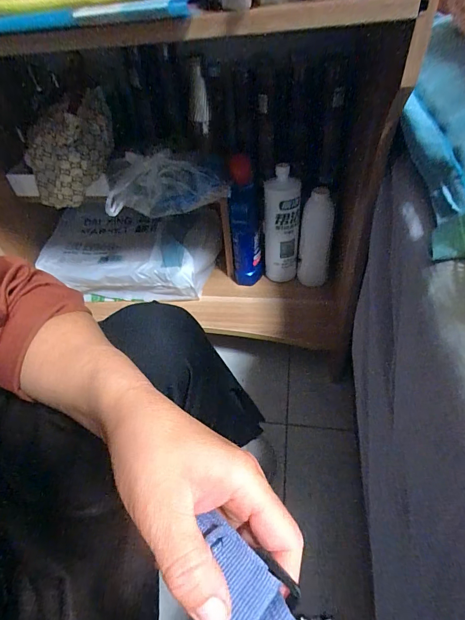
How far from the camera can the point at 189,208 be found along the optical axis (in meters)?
0.689

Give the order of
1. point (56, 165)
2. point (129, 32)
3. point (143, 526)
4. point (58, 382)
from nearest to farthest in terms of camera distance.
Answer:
point (143, 526)
point (58, 382)
point (129, 32)
point (56, 165)

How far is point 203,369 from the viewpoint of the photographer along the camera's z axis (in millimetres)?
383

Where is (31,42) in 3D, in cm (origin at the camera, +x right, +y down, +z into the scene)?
(-19.6, -26.2, 33.5)

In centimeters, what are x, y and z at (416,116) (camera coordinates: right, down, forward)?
(21.4, -22.4, 39.9)

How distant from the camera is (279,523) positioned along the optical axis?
0.158 meters

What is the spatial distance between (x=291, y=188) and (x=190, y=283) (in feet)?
0.951

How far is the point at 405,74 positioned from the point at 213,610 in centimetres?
47.5

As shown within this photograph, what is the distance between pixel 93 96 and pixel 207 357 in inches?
21.91

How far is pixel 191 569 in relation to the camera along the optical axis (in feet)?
0.459

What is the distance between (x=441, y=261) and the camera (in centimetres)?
30.5

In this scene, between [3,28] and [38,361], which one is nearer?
[38,361]

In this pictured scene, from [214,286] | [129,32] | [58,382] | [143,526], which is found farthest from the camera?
[214,286]

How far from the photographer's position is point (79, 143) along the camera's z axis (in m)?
0.621

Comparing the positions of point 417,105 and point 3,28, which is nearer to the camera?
point 3,28

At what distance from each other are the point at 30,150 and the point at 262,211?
0.442 meters

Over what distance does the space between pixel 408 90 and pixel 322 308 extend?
1.413 ft

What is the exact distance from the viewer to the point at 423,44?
34.1 centimetres

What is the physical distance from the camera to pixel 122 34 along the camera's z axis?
335mm

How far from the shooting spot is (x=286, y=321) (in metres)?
0.742

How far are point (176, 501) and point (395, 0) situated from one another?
443 millimetres

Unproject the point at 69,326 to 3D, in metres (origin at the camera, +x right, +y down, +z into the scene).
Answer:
(-0.121, 0.012, 0.256)
